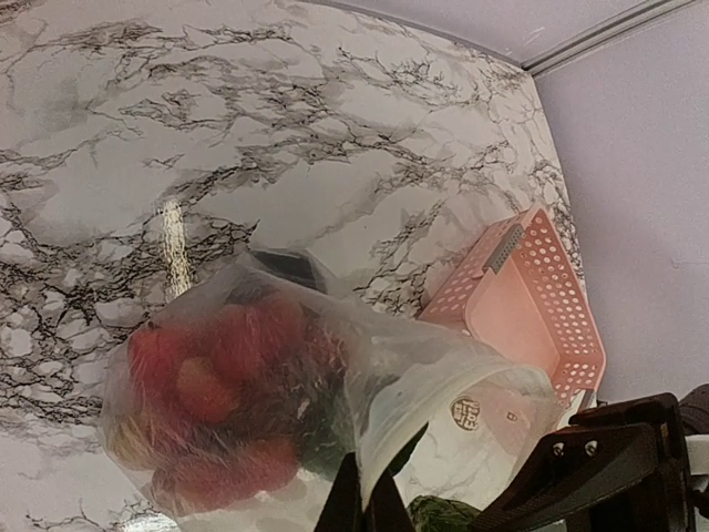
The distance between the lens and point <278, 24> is 13.7 in.
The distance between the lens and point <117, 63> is 10.1 in.
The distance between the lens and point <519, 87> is 23.5 in.
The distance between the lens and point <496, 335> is 18.1 in.
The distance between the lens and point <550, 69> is 24.8 in.
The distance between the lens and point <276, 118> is 13.2 in.
